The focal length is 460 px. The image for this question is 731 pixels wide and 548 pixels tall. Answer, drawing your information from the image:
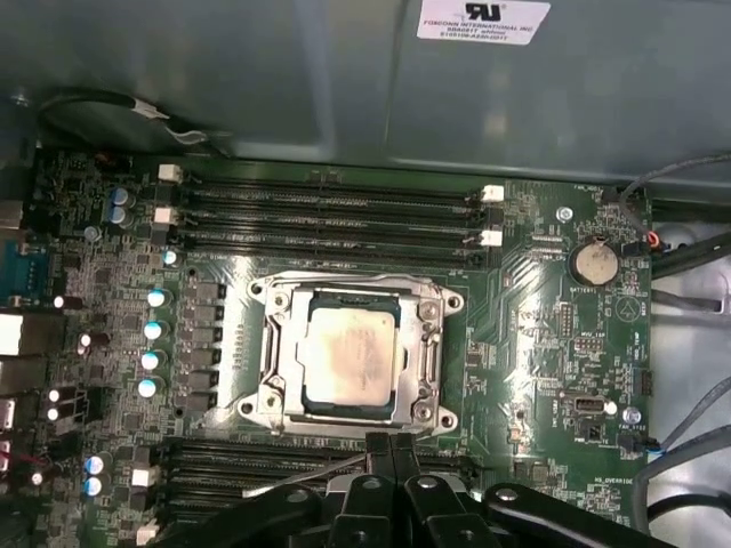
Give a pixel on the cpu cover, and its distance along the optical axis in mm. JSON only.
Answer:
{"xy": [432, 343], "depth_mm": 209}

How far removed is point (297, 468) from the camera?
208 mm

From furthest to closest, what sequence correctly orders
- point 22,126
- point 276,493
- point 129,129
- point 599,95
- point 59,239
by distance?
point 59,239 > point 129,129 > point 22,126 > point 599,95 > point 276,493

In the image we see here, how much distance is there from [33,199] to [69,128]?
0.158 feet

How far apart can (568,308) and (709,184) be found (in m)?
0.090

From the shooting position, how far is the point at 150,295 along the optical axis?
0.207 meters

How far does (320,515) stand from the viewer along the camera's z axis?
0.348 ft

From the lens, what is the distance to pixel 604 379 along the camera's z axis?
21.4cm

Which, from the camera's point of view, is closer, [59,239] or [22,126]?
[22,126]

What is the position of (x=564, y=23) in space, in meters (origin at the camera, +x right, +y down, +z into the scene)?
(0.050, -0.063, 0.111)

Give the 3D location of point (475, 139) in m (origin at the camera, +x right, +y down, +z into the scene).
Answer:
(0.046, -0.057, 0.186)

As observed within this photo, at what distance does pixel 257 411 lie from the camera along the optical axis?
20.7cm

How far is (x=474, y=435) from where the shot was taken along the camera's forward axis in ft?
0.694

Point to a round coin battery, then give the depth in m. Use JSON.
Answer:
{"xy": [594, 264], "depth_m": 0.212}

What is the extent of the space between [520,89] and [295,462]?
0.178 metres

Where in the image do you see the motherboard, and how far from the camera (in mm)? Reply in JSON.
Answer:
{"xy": [537, 343], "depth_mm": 215}

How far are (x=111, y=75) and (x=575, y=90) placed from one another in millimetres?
156

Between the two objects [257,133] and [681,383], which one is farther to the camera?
[681,383]

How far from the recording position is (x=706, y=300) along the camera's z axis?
232 millimetres

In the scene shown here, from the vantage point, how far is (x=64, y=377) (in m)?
0.212
